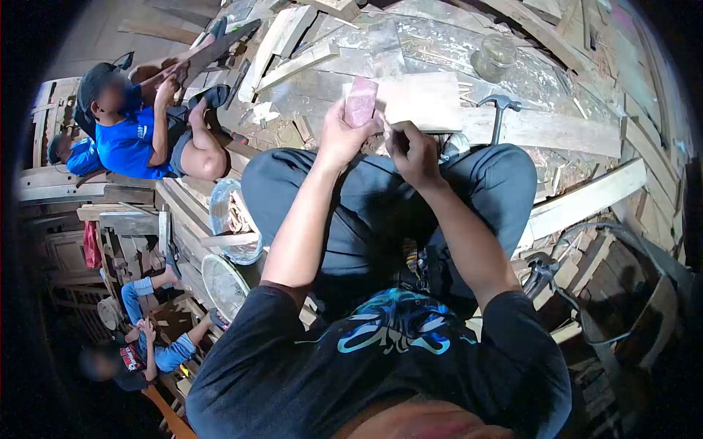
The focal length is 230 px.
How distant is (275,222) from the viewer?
36.3cm

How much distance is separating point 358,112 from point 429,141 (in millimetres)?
114

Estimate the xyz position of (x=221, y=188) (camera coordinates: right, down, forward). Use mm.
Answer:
(-415, -80, 579)

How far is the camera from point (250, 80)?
73.4 cm

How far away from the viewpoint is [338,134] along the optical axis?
308 mm

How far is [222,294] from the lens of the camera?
710mm

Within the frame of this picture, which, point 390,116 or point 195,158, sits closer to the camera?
point 390,116

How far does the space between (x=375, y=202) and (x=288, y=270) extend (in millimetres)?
240

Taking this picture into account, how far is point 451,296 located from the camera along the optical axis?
1.321ft

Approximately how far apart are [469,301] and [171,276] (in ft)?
6.283

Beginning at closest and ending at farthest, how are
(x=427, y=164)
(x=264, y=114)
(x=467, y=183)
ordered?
1. (x=427, y=164)
2. (x=467, y=183)
3. (x=264, y=114)

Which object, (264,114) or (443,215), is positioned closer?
(443,215)

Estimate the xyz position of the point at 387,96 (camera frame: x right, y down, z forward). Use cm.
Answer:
(6.5, -27.2, 45.9)

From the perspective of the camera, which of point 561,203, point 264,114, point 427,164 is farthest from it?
point 264,114

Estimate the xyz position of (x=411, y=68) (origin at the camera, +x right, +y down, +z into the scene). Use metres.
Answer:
(0.157, -0.449, 0.566)

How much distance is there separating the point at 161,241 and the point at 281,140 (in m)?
1.606

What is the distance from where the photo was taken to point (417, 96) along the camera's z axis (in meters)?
0.438

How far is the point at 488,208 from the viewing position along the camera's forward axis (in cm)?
35.7

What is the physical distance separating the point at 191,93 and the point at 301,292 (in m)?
1.560

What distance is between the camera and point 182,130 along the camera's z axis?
74.7cm

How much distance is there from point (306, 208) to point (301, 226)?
0.095 feet

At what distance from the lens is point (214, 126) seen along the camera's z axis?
0.957 metres
